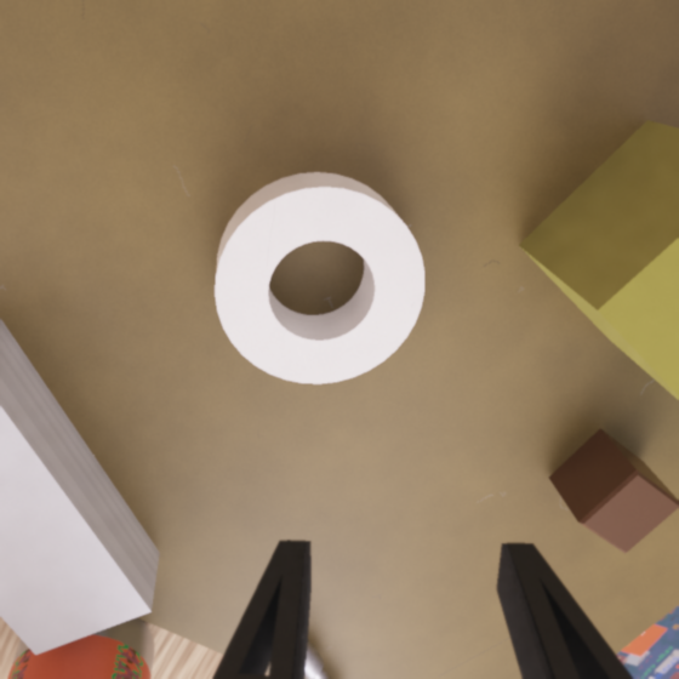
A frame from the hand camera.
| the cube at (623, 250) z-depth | 17.7 cm |
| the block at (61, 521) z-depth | 20.8 cm |
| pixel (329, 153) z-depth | 19.7 cm |
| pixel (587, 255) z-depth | 18.8 cm |
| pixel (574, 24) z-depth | 19.0 cm |
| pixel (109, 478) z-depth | 23.6 cm |
